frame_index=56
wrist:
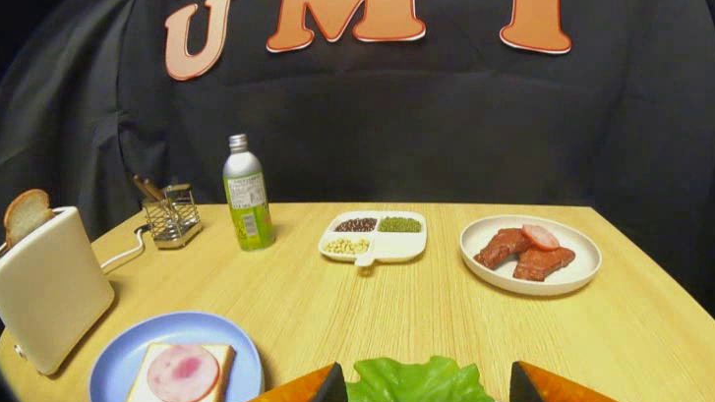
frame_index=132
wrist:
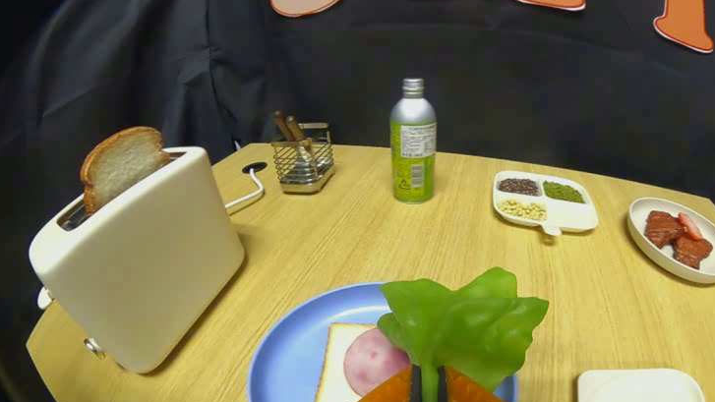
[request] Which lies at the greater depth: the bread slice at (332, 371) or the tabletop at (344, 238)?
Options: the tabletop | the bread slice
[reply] the tabletop
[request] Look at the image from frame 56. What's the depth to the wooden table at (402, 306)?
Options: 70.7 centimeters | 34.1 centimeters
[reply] 34.1 centimeters
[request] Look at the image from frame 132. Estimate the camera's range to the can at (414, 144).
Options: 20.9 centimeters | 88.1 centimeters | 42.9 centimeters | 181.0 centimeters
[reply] 42.9 centimeters
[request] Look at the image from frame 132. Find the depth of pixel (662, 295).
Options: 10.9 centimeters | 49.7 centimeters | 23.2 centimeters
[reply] 23.2 centimeters
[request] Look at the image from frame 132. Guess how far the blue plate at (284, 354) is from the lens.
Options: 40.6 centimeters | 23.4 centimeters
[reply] 23.4 centimeters
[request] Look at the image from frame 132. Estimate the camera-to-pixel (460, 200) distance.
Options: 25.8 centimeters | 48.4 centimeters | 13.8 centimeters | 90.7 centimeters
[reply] 48.4 centimeters
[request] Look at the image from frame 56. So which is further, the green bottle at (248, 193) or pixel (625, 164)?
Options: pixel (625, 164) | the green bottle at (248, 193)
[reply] pixel (625, 164)
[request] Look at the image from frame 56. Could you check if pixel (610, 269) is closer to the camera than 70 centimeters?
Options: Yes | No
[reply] Yes
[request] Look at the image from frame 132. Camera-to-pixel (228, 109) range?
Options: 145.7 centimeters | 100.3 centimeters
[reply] 100.3 centimeters
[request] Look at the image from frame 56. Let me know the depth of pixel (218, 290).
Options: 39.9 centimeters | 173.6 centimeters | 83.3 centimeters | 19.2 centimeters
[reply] 39.9 centimeters
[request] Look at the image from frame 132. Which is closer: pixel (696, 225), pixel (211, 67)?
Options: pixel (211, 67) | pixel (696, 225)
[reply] pixel (696, 225)
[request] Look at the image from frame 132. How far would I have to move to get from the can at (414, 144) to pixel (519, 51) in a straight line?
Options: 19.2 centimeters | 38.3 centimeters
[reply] 38.3 centimeters
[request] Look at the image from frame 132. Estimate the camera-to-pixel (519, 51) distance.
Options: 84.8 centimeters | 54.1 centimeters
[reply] 54.1 centimeters
